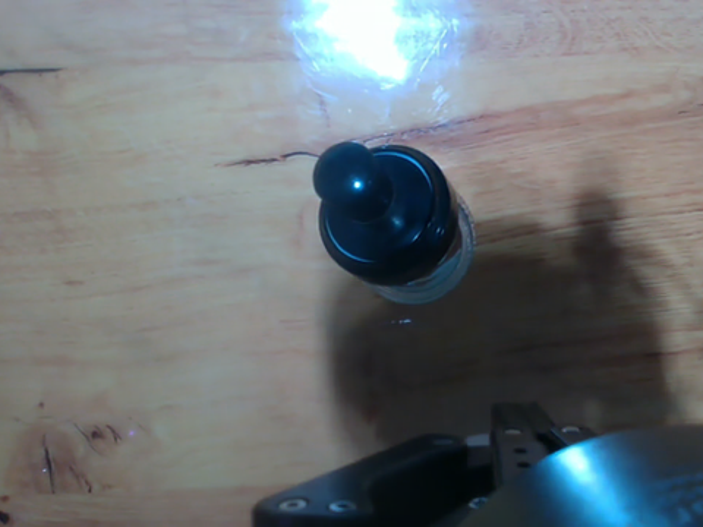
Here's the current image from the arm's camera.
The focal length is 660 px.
Q: What's the range from the camera to pixel 217,201?
A: about 41 cm
Q: Estimate depth: pixel 245,494.
A: about 46 cm
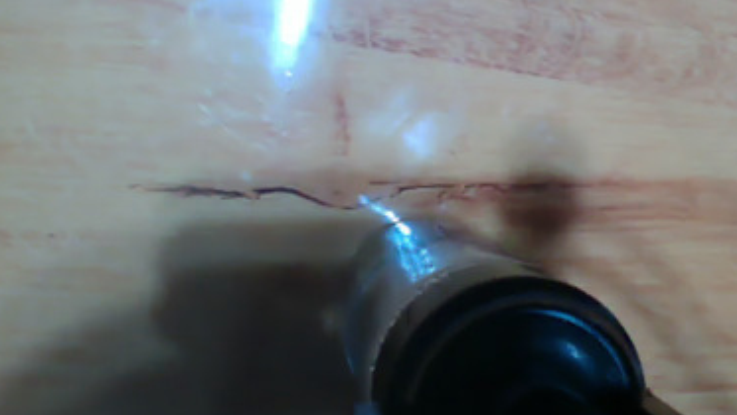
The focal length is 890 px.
Q: What's the range from the camera to pixel 342,299?
A: about 31 cm
Q: Estimate depth: pixel 498,244.
A: about 32 cm
